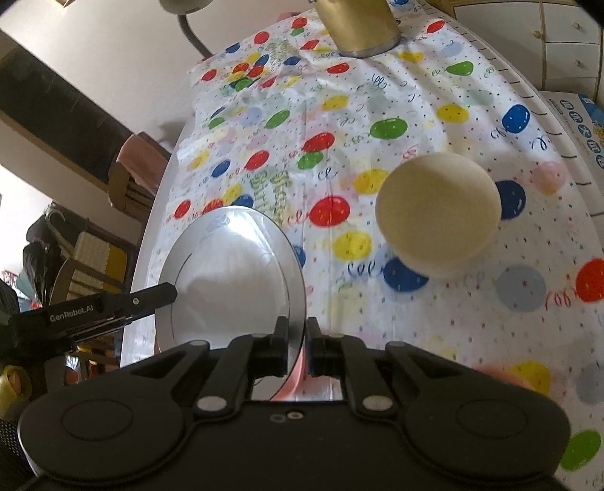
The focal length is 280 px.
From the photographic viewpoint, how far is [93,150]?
93.62 inches

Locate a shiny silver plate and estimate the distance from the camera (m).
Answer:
[234,272], 0.185 m

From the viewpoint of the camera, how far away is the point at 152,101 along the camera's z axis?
3.079 ft

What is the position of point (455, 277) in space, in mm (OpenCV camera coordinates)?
(146, 19, 230)

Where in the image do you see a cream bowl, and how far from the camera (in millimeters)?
(438, 211), 250 millimeters

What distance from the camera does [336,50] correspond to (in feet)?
1.576

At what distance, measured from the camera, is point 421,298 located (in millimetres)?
240

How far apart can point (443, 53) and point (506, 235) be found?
34.9 centimetres

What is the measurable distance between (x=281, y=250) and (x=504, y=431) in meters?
0.144

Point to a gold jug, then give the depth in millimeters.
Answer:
(359, 27), 378 millimeters

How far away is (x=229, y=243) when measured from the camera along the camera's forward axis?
0.191m

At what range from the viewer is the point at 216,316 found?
187 millimetres

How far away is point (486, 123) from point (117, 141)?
356.8 centimetres

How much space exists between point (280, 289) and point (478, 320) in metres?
0.178

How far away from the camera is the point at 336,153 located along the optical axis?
36.5 centimetres

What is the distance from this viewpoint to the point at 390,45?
0.405 metres

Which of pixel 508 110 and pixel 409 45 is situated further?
pixel 409 45

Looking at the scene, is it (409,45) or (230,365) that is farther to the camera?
(409,45)

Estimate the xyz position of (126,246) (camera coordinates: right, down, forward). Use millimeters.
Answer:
(-1273, -79, 1833)

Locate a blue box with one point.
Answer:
(581,125)

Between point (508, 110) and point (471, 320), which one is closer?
point (471, 320)
